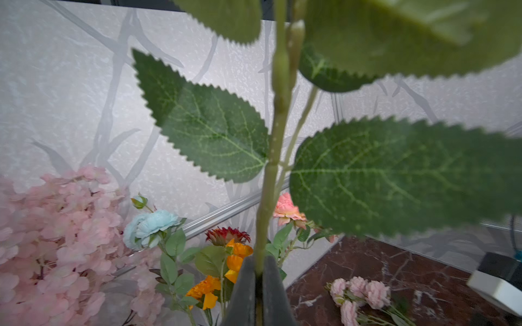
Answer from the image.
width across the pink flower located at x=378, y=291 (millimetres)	70
